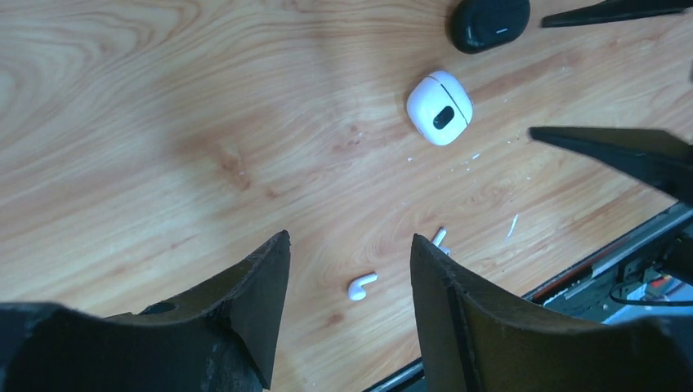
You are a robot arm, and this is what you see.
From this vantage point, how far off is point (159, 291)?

About 256 millimeters.

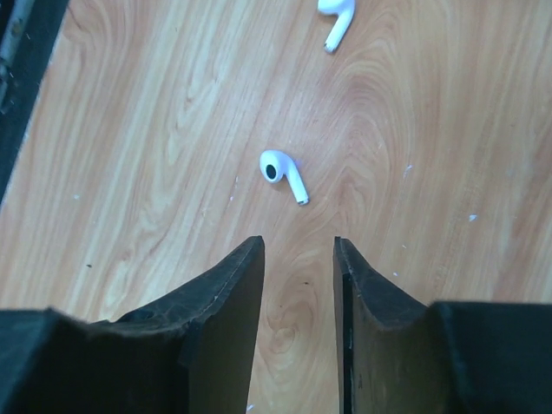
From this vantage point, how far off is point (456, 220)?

About 178 millimeters.

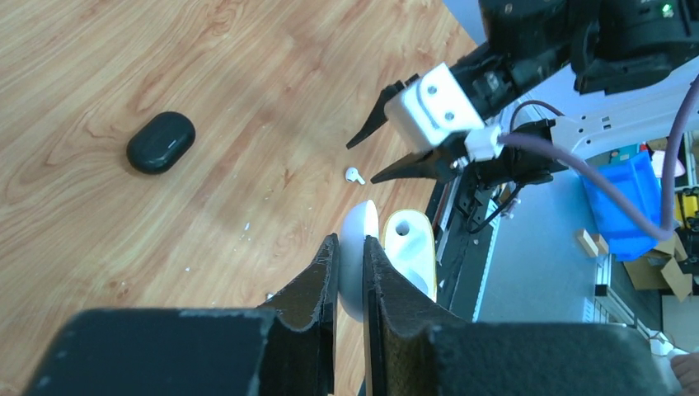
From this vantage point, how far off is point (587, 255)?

About 836 millimeters.

